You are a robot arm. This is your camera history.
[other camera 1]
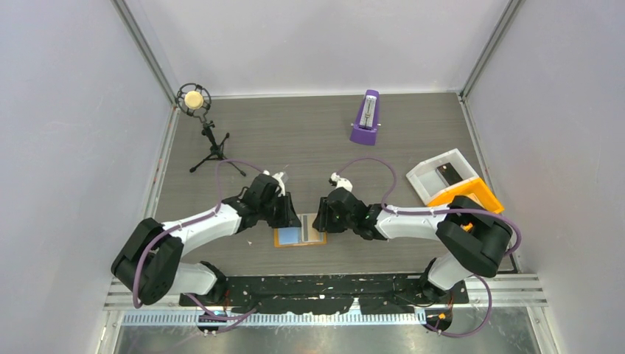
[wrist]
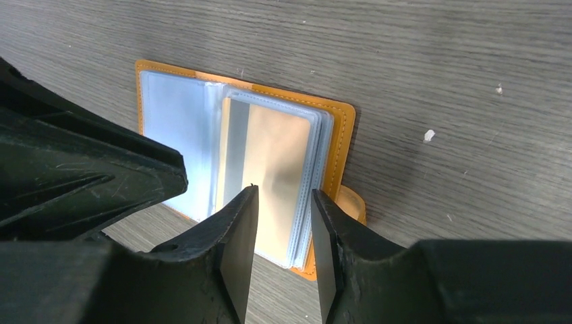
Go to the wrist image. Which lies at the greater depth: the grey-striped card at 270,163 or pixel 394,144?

grey-striped card at 270,163

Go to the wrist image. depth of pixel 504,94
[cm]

10.8

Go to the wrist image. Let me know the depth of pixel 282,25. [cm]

14.5

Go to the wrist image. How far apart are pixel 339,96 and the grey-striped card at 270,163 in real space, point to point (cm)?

5.0

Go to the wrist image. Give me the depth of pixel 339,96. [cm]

13.9

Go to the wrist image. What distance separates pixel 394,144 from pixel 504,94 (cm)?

4.4

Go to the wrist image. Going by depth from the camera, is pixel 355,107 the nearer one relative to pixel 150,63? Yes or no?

yes

